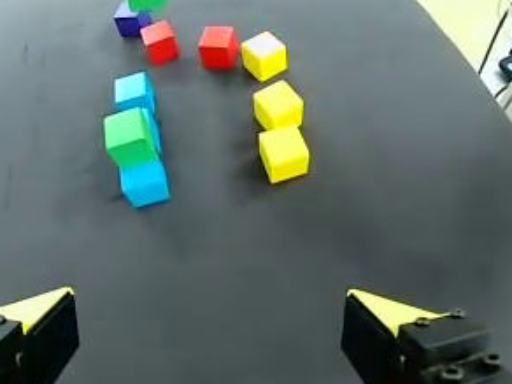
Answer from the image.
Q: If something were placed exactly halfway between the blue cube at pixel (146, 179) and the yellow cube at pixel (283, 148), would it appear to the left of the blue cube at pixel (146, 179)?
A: No.
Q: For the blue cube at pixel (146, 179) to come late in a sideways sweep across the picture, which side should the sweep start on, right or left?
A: Right.
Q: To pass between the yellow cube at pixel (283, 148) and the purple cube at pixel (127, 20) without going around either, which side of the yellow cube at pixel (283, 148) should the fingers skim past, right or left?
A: Left.
